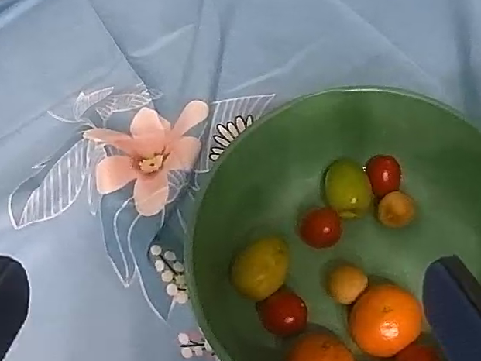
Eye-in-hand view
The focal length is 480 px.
Input: If the robot pushed the brownish-yellow round fruit near x=348, y=282 sideways toward the green fruit near x=258, y=271, would it push to the left or right, as seen by the camera?
Output: Left
Input: If a wiper moved rightward across the whole photo, which would it pass later, the green fruit near x=258, y=271 or the brownish-yellow round fruit near x=348, y=282?
Output: The brownish-yellow round fruit
